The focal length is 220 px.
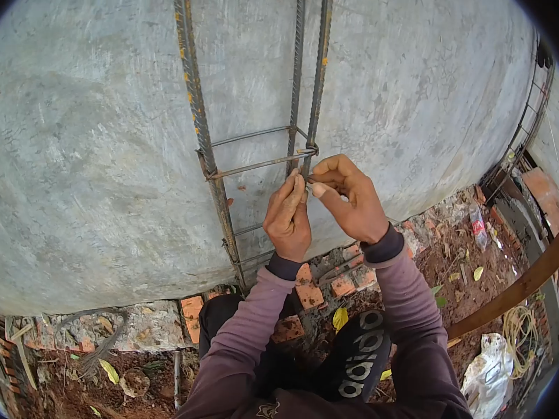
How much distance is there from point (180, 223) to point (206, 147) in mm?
241

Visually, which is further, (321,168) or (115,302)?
(115,302)

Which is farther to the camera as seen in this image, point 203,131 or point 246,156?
point 246,156

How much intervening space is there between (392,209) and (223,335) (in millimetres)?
695

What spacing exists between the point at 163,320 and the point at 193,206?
49.9 cm

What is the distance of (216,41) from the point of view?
17.8 cm

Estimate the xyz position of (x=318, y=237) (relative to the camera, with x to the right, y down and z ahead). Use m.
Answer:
(0.128, 0.089, 0.685)

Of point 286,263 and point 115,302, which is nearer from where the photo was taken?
point 286,263

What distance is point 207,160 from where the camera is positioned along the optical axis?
21.5 cm

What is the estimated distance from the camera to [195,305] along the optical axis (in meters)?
0.635

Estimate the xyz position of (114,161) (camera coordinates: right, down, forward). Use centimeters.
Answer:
(-23.1, -7.0, 23.3)

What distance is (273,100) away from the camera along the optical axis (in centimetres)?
26.8

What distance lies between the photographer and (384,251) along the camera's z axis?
260mm

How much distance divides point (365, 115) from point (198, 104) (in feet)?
0.983

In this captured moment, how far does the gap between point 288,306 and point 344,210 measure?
2.012ft

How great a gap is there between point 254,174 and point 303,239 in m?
0.139

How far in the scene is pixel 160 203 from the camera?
33.0cm

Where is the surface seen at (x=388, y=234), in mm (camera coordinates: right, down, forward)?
(148, 33, 262)

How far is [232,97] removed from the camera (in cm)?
24.5

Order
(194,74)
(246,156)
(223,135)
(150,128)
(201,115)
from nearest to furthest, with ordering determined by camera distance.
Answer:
(194,74) < (201,115) < (150,128) < (223,135) < (246,156)

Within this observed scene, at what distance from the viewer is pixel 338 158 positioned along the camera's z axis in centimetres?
27.4

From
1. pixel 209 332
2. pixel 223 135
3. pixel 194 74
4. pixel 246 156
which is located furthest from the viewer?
pixel 209 332

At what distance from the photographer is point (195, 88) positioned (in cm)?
15.0
